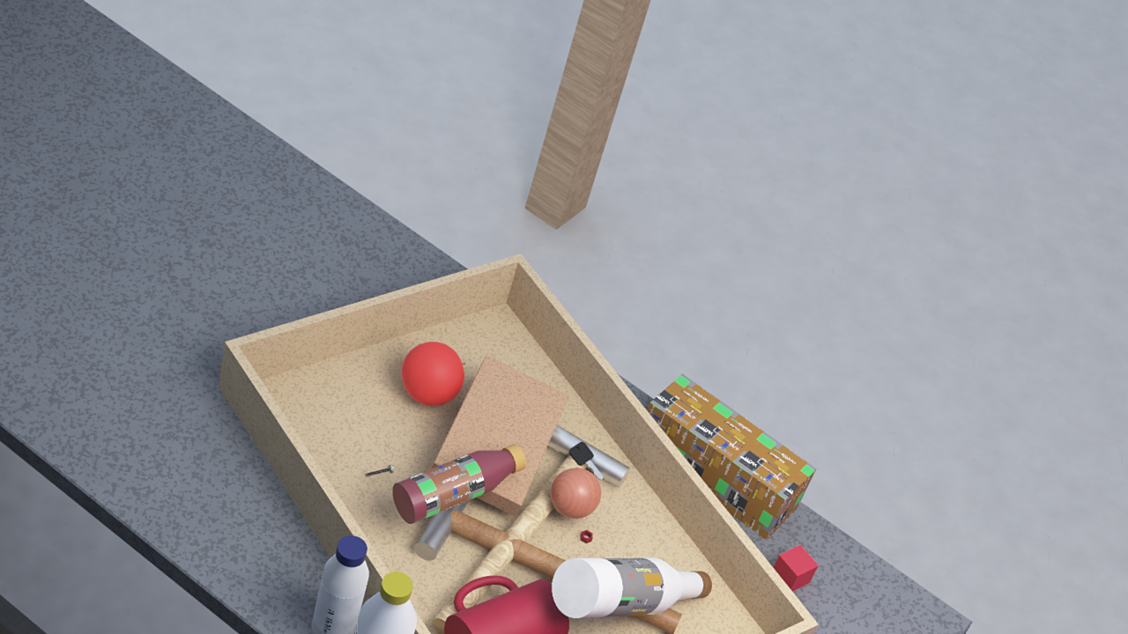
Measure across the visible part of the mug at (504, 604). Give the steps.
Physical size: about 10.7 cm
Opposite edges: (454, 604), (555, 604)
Size in the image = 555 - 454 = 101 px
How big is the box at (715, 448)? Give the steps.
Physical size: about 20.8 cm
Opposite edges: (650, 401), (797, 508)
Size in the image = sqrt((797 - 650)^2 + (508 - 401)^2) = 182 px
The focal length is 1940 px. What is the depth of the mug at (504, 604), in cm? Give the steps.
Depth = focal length * physical size / size in the image = 1940 * 10.7 / 101 = 205.5 cm
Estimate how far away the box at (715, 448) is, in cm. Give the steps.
Depth = focal length * physical size / size in the image = 1940 * 20.8 / 182 = 221.7 cm
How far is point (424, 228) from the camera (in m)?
3.87
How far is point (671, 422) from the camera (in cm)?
224.0
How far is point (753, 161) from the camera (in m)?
4.26
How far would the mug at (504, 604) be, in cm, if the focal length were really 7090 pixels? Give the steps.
Depth = focal length * physical size / size in the image = 7090 * 10.7 / 101 = 751.1 cm
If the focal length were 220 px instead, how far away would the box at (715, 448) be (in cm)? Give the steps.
Depth = focal length * physical size / size in the image = 220 * 20.8 / 182 = 25.1 cm
